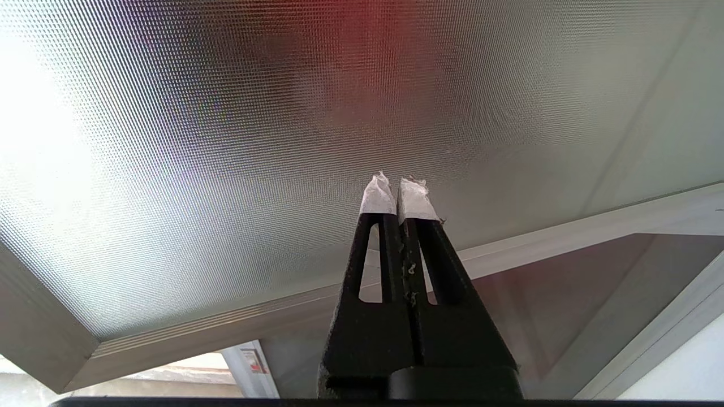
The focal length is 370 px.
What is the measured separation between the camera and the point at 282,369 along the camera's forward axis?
0.628m

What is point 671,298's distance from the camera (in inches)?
18.57

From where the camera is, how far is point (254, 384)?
66.3cm

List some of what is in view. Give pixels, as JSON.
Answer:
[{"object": "silver-framed dimpled tinted glass door", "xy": [198, 142]}]

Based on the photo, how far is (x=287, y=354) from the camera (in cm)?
59.6

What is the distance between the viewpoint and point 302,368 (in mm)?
630

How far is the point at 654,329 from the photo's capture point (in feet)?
1.642

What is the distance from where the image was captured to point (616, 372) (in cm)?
58.6
